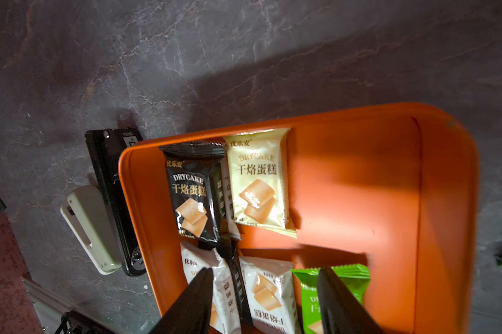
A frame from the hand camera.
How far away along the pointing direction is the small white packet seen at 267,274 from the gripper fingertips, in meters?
0.042
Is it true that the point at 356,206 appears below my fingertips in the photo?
no
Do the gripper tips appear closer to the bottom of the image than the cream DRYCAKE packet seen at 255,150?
yes
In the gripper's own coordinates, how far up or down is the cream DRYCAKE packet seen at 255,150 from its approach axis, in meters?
0.038 up
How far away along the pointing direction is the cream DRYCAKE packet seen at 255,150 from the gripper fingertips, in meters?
0.064
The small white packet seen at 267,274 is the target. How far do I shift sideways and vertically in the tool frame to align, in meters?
0.003 right, 0.052 down
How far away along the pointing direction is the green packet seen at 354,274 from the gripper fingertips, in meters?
0.030
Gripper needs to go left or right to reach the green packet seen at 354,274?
right
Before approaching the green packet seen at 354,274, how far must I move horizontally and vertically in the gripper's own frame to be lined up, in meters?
0.064 right, 0.036 down
